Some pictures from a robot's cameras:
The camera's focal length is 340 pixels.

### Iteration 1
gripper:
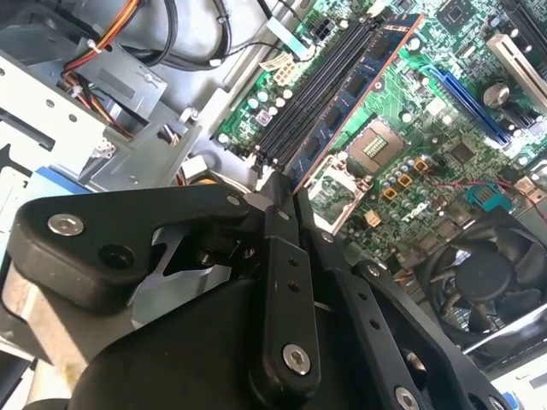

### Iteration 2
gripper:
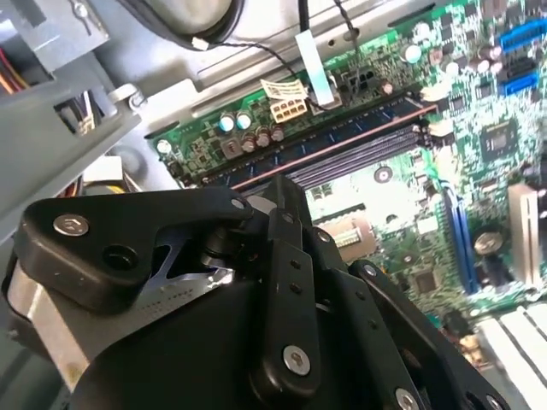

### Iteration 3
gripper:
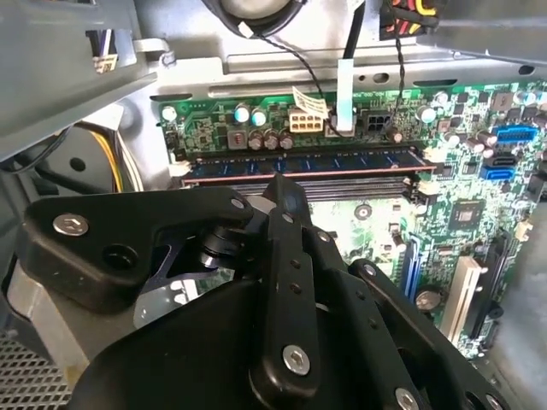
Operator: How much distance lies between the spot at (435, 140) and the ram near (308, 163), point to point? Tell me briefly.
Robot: About 8.3 cm apart.
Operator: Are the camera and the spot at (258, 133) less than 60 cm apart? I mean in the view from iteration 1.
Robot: yes
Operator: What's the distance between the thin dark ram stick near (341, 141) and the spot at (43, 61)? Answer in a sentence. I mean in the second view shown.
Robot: The distance is about 13.9 cm.
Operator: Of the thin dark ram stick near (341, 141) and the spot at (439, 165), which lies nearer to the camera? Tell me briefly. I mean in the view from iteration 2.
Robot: The thin dark ram stick near (341, 141), it seems.
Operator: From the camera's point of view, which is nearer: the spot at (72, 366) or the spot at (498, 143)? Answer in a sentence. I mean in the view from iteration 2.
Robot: The spot at (72, 366) is closest.
